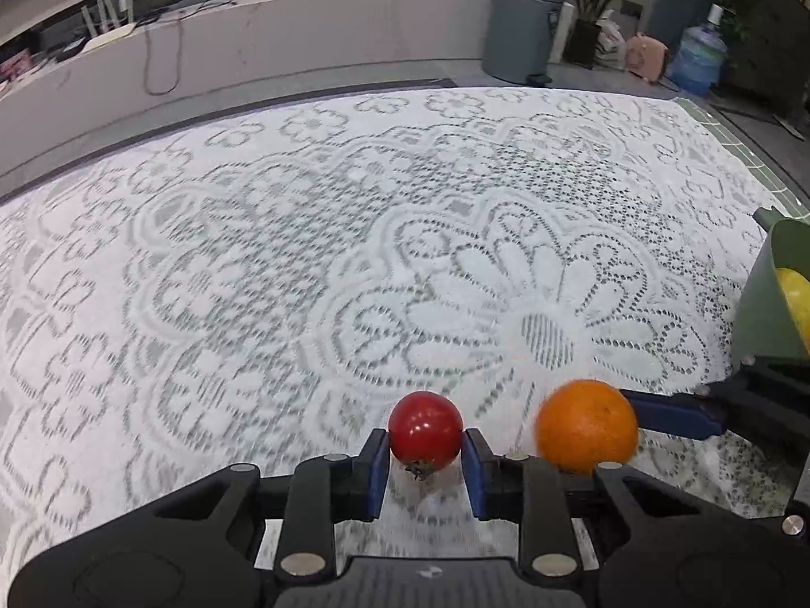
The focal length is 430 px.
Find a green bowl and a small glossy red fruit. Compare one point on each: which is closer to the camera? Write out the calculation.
Green bowl: at (760, 313), depth ≈ 18.4 cm
Small glossy red fruit: at (426, 425), depth ≈ 15.1 cm
Compare the depths: 15.1 < 18.4
Answer: small glossy red fruit
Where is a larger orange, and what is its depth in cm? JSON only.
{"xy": [585, 425], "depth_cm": 16.0}
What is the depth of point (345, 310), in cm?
22.9
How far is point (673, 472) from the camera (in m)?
0.195
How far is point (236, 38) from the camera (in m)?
1.061
